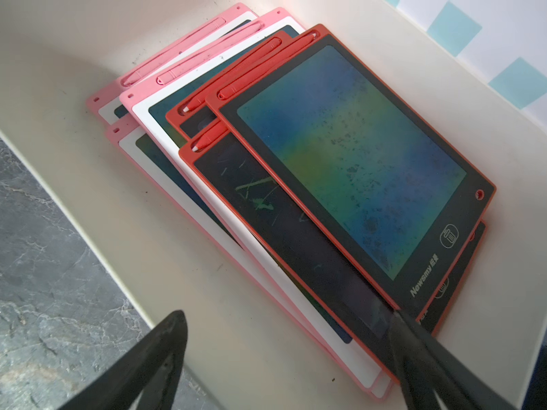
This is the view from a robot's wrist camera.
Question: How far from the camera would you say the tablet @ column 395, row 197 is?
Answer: Approx. 18.0 centimeters.

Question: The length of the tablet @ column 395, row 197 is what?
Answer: Approx. 20.7 centimeters.

